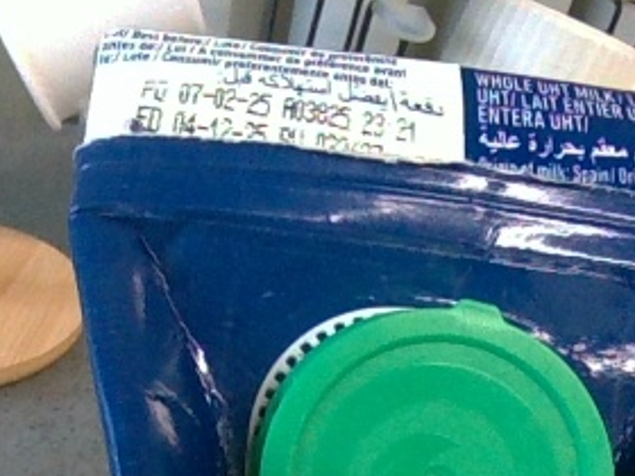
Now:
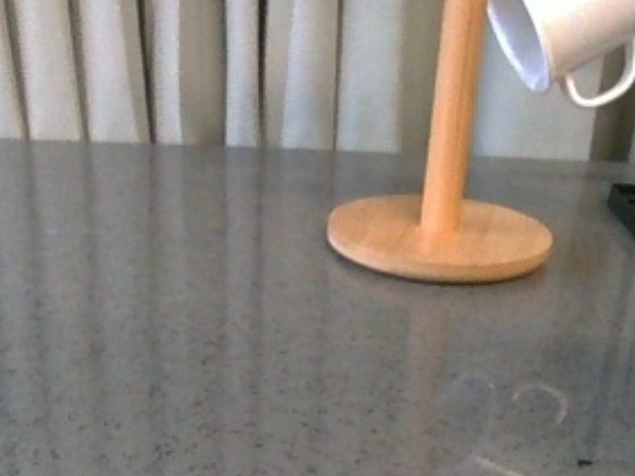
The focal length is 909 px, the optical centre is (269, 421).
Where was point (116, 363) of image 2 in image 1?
out of view
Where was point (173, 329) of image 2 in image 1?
out of view
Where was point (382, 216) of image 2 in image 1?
out of view
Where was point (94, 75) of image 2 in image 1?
out of view
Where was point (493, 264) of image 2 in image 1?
out of view
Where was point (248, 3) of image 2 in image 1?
out of view
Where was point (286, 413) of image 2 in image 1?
out of view
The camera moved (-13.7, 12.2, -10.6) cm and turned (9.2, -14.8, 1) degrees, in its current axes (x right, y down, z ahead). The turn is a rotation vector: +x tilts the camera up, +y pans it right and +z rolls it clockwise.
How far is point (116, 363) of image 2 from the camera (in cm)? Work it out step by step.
In image 1: out of view, so can't triangulate
Depth: about 38.6 cm
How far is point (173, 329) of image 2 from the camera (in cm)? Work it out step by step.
In image 1: out of view, so can't triangulate
Depth: about 41.9 cm
